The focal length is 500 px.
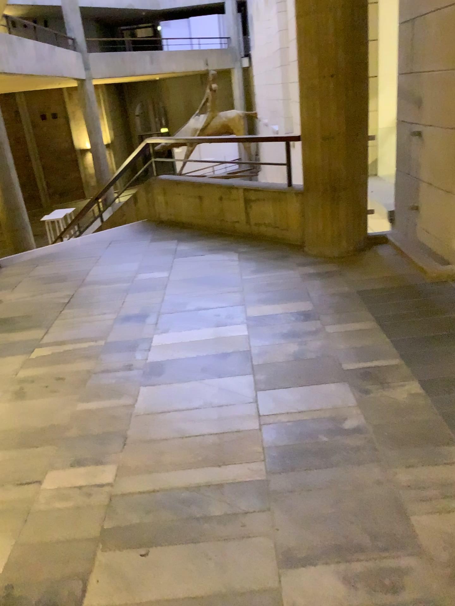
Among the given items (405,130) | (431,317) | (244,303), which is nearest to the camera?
(431,317)

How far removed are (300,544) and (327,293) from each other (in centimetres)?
208

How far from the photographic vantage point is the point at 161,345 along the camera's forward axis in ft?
9.91

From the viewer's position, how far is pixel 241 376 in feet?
8.57

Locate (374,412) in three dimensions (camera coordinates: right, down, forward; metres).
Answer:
(0.65, 0.51, 2.20)

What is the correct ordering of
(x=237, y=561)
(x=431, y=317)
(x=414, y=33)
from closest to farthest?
(x=237, y=561) < (x=431, y=317) < (x=414, y=33)

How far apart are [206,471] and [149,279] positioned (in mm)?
2388

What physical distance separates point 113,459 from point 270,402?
0.75 metres

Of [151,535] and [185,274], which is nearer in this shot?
[151,535]

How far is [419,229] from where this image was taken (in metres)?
4.10

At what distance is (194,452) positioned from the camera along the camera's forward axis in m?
2.10

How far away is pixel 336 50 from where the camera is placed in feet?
11.8

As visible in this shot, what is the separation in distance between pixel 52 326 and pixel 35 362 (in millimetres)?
508

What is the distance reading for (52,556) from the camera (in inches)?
66.5

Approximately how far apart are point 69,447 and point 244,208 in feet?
10.6

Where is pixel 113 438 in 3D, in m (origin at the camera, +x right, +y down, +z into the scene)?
(-0.50, 0.63, 2.24)

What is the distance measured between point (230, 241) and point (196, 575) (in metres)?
3.63

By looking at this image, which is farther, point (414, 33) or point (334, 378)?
point (414, 33)

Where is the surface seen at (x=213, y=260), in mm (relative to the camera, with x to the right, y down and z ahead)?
(-116, -316, 4430)

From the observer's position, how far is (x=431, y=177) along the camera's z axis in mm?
3830

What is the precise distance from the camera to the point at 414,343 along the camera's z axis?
2.69m

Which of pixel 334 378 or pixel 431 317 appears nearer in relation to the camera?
pixel 334 378

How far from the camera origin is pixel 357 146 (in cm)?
388
